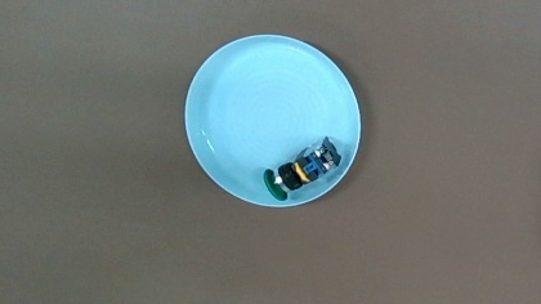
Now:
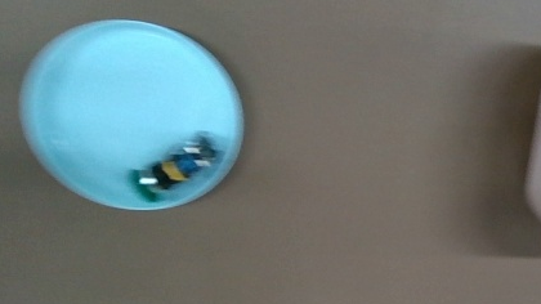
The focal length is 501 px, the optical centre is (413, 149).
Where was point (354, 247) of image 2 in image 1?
[463, 256]
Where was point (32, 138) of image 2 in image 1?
[189, 138]
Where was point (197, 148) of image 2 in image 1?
[324, 152]
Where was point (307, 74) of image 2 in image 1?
[425, 85]
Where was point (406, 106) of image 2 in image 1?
[520, 118]
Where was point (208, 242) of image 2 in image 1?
[327, 241]
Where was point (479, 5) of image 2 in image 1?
out of view
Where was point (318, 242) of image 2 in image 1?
[428, 248]
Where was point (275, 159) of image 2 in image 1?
[392, 165]
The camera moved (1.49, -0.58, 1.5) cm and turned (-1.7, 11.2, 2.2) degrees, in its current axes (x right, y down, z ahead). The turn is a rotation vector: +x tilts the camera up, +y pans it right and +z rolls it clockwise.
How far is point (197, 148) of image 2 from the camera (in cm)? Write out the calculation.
In image 1: (324, 152)
Lens distortion: small
With the camera's turn undone = (324, 152) rotated by (1.7, -11.2, -2.2) degrees = (218, 142)
Parallax in x = 218 - 197 = 21 px
Pixels from centre = 218 - 413 = -195 px
Depth = (focal length * move right - pixels from centre * move ahead) / parallax = (501 * 1.49 - (-195) * 1.5) / 21 = (746.49 - (-292.5)) / 21 = 1038.99 / 21 = 49.5 cm
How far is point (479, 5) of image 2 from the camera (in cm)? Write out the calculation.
In image 1: out of view, so can't triangulate
Estimated depth ≈ 52.9 cm
